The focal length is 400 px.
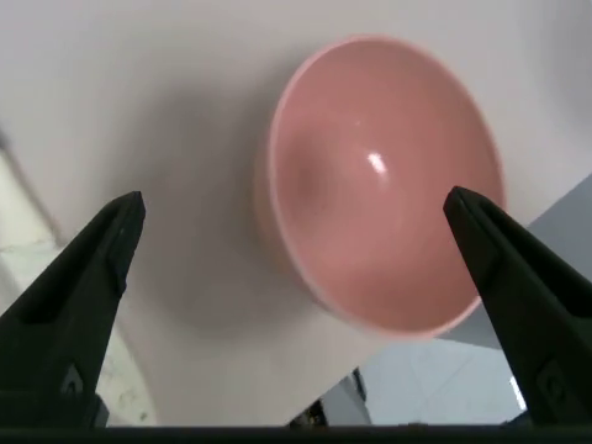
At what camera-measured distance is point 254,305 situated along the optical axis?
0.24 m

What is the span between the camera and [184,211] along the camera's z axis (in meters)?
0.23

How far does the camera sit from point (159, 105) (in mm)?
229

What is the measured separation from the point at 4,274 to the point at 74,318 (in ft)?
0.46

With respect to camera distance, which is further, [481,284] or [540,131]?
[540,131]

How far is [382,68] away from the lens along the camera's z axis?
0.23 m

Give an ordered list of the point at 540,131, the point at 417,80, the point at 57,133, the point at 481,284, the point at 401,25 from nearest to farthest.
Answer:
the point at 481,284 < the point at 57,133 < the point at 417,80 < the point at 401,25 < the point at 540,131

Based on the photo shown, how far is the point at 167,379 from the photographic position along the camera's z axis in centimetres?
21.2

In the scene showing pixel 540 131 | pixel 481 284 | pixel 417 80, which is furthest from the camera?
pixel 540 131

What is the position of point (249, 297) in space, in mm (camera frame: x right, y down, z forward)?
(-29, 46, 241)

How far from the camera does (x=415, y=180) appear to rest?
270 millimetres

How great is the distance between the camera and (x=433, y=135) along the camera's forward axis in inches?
10.12

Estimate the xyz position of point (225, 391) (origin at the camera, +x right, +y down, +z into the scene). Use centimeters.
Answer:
(-4.1, 9.7, 22.7)

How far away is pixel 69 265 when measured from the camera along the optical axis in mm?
90

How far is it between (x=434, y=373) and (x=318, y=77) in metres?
1.21

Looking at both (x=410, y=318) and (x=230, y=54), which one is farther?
(x=230, y=54)

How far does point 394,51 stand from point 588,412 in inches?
7.76

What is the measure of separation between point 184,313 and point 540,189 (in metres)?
0.35

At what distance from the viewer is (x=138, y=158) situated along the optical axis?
0.22 metres

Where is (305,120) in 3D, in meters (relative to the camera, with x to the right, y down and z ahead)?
(0.005, -0.061, 0.243)

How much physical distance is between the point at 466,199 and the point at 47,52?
8.47 inches

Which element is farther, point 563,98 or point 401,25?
point 563,98

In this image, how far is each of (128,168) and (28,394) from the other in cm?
17.2
